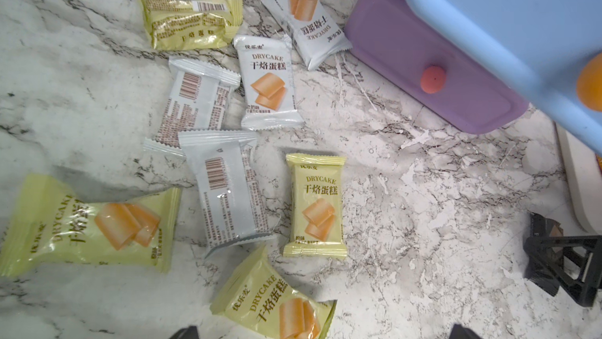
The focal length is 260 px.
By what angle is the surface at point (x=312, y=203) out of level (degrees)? 3
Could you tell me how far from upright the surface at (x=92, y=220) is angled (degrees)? 77
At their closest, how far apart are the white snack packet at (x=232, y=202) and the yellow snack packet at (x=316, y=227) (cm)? 1.5
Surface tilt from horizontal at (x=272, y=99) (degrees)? 5
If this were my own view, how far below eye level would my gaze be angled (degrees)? 65
